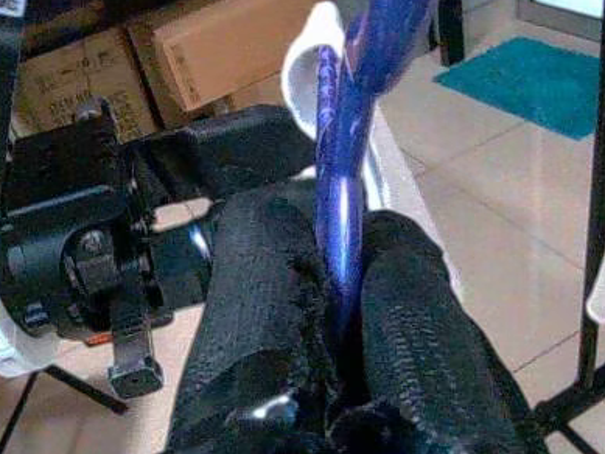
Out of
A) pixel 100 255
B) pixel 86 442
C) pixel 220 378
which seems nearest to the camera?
pixel 220 378

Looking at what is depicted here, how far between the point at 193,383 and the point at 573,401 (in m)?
0.916

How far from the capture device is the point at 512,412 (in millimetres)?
69

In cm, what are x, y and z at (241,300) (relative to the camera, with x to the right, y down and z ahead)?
(-0.6, 0.8, 6.7)

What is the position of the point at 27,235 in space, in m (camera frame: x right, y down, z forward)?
(-0.068, 0.002, 0.152)

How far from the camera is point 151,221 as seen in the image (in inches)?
7.19

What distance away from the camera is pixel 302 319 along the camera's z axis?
0.212 feet

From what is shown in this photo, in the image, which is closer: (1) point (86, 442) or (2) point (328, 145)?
(2) point (328, 145)

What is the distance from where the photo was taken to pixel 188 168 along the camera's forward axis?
0.178 meters

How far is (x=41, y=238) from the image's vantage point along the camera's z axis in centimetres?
15.2

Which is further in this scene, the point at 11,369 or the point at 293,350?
the point at 11,369

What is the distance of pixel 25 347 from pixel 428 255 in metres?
0.123

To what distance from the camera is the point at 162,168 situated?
0.589 feet

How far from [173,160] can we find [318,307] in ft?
0.396

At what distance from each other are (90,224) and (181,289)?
0.037m

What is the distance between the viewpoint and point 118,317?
0.165 m

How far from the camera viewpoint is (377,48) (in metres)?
0.065

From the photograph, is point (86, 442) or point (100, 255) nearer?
point (100, 255)

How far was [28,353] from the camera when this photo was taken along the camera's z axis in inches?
6.46

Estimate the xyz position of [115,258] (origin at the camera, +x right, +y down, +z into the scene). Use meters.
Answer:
(-0.048, 0.008, 0.161)

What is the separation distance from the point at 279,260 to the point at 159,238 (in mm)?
111

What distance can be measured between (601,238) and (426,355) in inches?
29.92

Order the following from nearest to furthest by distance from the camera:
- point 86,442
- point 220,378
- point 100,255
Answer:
1. point 220,378
2. point 100,255
3. point 86,442
